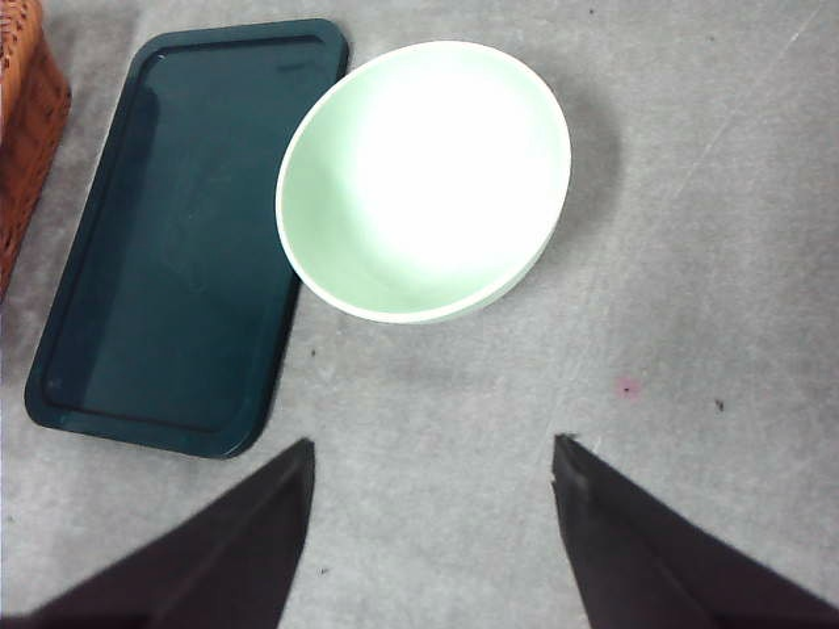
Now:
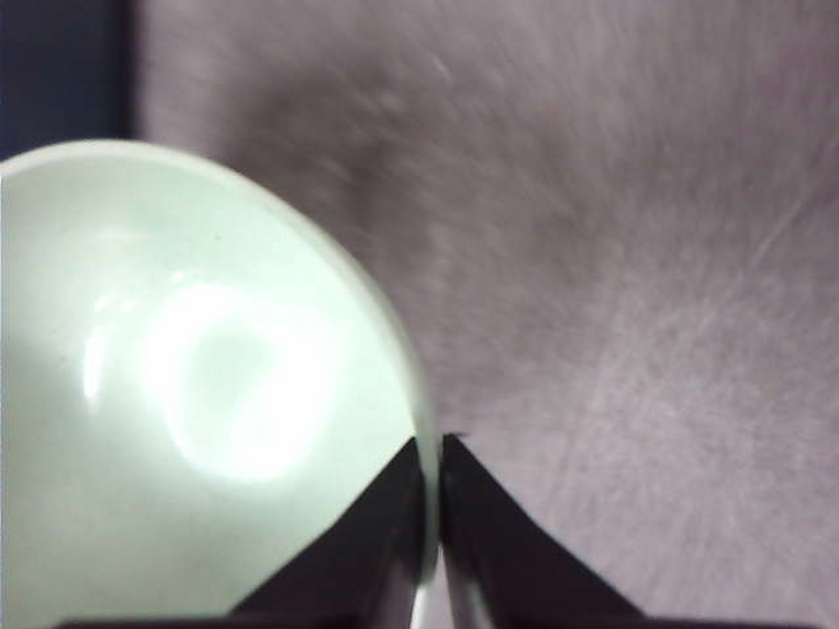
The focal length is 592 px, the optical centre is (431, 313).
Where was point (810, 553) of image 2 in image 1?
[764, 325]
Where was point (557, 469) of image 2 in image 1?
[589, 289]
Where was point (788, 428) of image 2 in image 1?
[736, 245]
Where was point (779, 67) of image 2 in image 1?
[703, 60]
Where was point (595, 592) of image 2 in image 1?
on the gripper
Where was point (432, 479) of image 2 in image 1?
on the gripper
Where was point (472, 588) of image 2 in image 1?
on the gripper
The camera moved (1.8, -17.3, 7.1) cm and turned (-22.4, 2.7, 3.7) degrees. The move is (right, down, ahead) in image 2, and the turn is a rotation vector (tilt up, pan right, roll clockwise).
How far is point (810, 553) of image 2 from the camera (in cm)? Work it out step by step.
Match in image 1: (764, 325)
Lens distortion: small
With the camera's turn undone = (764, 325) rotated by (22.4, -2.7, -3.7) degrees = (745, 63)
Shift in y = 63 - 553 = -490 px
Pixels from centre = 63 - 313 = -250 px
Depth = (focal length * move down - pixels from centre * move ahead) / shift = (592 * (-17.3) - (-250) * 7.1) / (-490) = (-10241.6 - (-1775)) / (-490) = -8466.6 / (-490) = 17.3 cm
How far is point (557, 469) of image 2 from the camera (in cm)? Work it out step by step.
Match in image 1: (589, 289)
Lens distortion: small
With the camera's turn undone = (589, 289) rotated by (22.4, -2.7, -3.7) degrees = (564, 32)
Shift in y = 32 - 469 = -437 px
Pixels from centre = 32 - 313 = -281 px
Depth = (focal length * move down - pixels from centre * move ahead) / shift = (592 * (-17.3) - (-281) * 7.1) / (-437) = (-10241.6 - (-1995.1)) / (-437) = -8246.5 / (-437) = 18.9 cm
